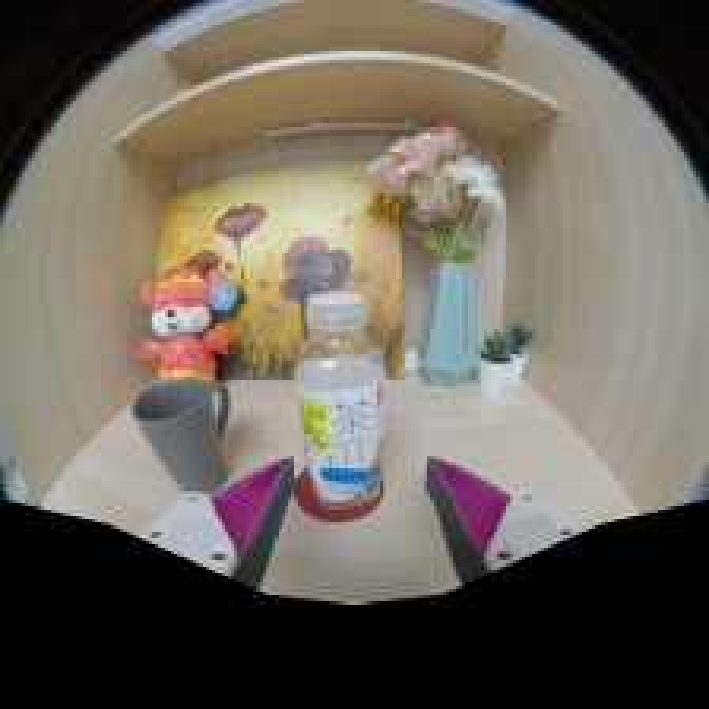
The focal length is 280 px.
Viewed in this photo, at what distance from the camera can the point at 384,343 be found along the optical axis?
0.468 m

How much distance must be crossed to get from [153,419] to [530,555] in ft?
1.027

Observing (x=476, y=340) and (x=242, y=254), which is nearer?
(x=476, y=340)

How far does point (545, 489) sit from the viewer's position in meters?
0.212

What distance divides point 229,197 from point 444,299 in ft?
1.452

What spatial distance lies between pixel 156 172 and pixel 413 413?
2.300 ft

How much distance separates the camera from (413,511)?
221mm

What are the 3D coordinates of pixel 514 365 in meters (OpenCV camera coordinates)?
(0.284, 0.021, 0.437)

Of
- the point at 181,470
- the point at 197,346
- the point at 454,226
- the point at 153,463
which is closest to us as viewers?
the point at 181,470

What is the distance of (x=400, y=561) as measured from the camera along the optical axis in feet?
0.553

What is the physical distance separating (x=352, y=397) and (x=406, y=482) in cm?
14.1

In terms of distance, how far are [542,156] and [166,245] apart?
74.9cm

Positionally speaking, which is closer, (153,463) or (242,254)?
(153,463)

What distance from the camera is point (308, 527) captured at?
0.205 metres

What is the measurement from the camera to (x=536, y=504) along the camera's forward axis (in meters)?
0.081

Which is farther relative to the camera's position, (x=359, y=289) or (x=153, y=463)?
(x=359, y=289)

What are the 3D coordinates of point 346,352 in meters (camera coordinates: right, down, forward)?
(-0.006, 0.000, 0.179)

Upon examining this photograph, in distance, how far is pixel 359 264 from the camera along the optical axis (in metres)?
0.448

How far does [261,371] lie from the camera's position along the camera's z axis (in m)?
0.480

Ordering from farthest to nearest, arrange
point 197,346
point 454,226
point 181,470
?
point 197,346 → point 454,226 → point 181,470

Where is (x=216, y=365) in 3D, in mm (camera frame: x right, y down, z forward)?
(-266, 23, 486)

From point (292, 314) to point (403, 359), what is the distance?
0.205 meters

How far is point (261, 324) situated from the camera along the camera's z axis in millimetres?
468
